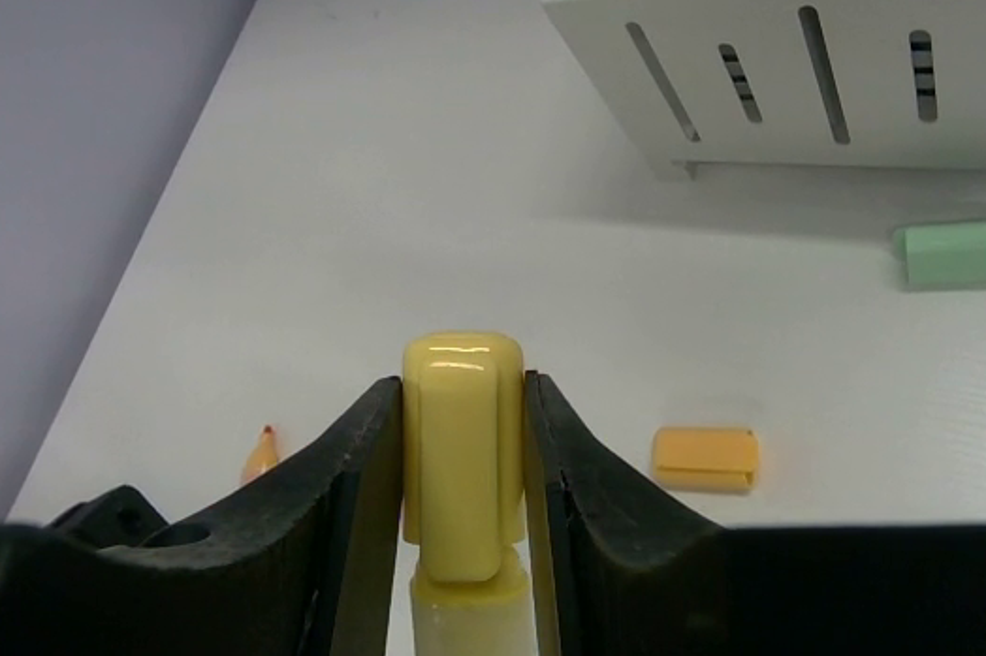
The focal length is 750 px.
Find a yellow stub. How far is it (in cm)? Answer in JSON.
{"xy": [463, 378], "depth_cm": 13.6}
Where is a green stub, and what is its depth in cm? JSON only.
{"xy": [949, 256], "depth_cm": 27.5}
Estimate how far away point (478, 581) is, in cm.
14.0
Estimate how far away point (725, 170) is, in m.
0.359
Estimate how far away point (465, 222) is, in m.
0.438
